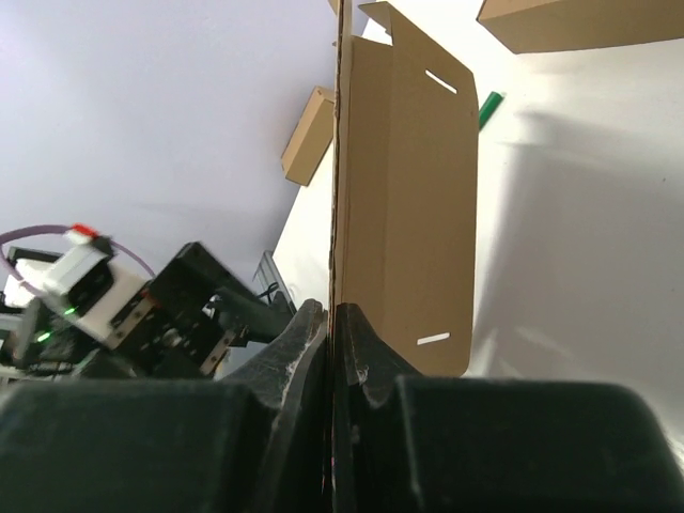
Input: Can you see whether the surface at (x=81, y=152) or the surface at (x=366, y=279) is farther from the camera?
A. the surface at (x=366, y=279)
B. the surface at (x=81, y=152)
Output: B
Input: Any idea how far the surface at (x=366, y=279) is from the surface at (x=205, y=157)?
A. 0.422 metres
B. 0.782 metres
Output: B
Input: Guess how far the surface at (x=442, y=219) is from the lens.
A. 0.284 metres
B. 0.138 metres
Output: A
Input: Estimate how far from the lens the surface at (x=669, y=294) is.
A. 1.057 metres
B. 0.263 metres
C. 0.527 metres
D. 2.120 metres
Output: B
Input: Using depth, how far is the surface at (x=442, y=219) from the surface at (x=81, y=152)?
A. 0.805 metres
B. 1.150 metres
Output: A
